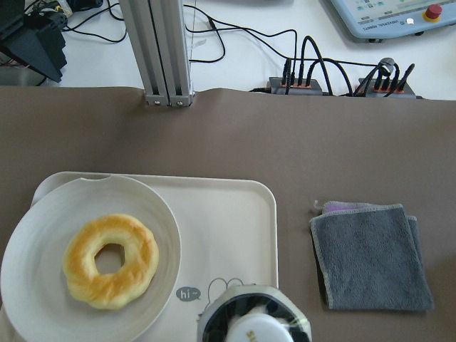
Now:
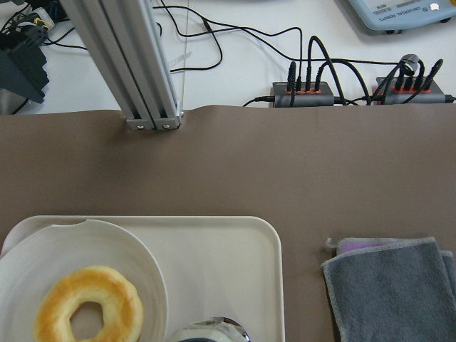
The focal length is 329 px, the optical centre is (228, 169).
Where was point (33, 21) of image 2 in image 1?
[54, 8]
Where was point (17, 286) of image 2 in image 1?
[46, 230]
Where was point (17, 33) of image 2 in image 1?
[41, 16]
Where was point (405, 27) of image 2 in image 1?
[384, 37]
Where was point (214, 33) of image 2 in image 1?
[218, 31]
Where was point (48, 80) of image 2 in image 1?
[65, 62]
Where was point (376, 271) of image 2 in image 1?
[354, 228]
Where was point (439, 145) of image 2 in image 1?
[409, 132]
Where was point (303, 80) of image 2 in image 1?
[296, 77]
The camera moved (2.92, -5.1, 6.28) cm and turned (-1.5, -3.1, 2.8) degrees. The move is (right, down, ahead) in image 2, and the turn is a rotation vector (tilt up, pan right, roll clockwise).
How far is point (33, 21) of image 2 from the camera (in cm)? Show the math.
Same point in image 1: (54, 8)
Lens distortion: small
Corrected for the turn = (54, 8) rotated by (1.5, 3.1, -2.8) degrees = (66, 10)
Disparity in x = 66 - 33 = 33 px
Pixels from centre = 66 - 228 = -162 px
Depth = (focal length · move right - pixels from centre · move ahead) / disparity = (329 · 2.92 - (-162) · 6.28) / 33 = (960.68 - (-1017.36)) / 33 = 1978.04 / 33 = 59.9 cm
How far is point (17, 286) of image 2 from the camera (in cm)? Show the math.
Same point in image 1: (46, 230)
Lens distortion: small
Corrected for the turn = (46, 230) rotated by (1.5, 3.1, -2.8) degrees = (72, 228)
Disparity in y = 228 - 286 = -58 px
Pixels from centre = 228 - 169 = 59 px
Depth = (focal length · move down - pixels from centre · move ahead) / disparity = (329 · (-5.1) - 59 · 6.28) / (-58) = (-1677.9 - 370.52) / (-58) = -2048.42 / (-58) = 35.3 cm
